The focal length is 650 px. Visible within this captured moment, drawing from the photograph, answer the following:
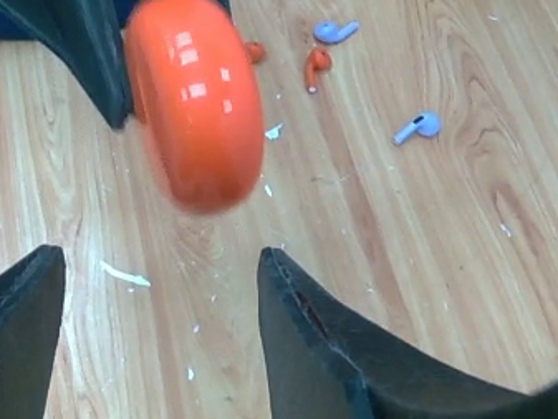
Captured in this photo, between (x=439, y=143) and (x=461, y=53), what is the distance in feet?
0.249

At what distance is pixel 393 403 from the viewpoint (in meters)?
0.064

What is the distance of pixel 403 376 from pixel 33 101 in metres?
0.397

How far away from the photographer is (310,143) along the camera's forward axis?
43.6 centimetres

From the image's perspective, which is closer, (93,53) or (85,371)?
(93,53)

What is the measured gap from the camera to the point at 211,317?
1.271ft

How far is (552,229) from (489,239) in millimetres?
42

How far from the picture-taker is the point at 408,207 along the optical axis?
0.429 metres

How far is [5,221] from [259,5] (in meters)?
0.238

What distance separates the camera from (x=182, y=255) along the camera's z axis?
0.398 m

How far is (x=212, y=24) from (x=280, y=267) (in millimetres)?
50

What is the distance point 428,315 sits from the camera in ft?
1.332

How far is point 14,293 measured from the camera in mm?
107

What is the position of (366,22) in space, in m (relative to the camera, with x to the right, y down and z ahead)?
(0.063, -0.137, 0.477)

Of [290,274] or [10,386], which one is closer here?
[10,386]

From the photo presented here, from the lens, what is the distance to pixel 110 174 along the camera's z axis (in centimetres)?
41.0

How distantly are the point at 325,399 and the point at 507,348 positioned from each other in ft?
1.146

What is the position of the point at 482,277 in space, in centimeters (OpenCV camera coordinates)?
(12.4, 4.1, 41.9)

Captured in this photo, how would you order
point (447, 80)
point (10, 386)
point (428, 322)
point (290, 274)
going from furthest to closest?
point (447, 80) > point (428, 322) > point (290, 274) > point (10, 386)

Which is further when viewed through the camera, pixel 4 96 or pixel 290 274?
pixel 4 96

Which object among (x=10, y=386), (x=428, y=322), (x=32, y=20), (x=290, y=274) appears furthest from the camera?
(x=428, y=322)

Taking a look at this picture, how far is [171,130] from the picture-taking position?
0.404ft

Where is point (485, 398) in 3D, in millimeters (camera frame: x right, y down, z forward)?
(22, 20, 73)
